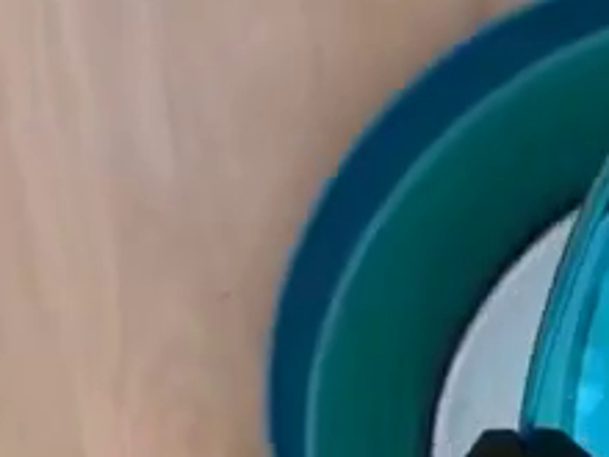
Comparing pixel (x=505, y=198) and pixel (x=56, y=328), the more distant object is pixel (x=56, y=328).
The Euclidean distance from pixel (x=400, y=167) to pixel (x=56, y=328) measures 126mm.
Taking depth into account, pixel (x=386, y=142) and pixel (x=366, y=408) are 75mm apart.
